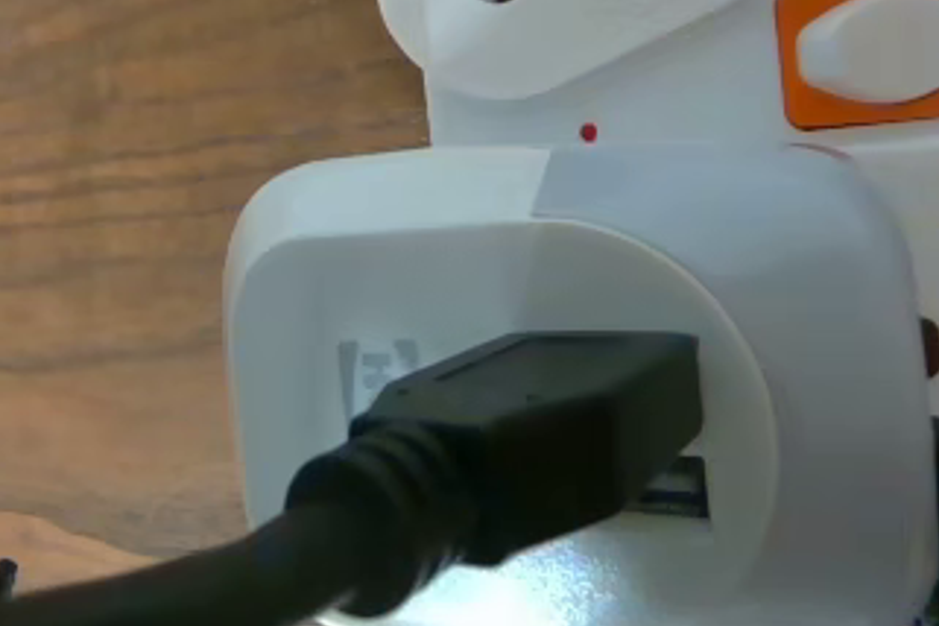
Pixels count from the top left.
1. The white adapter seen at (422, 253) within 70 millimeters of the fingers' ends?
Yes.
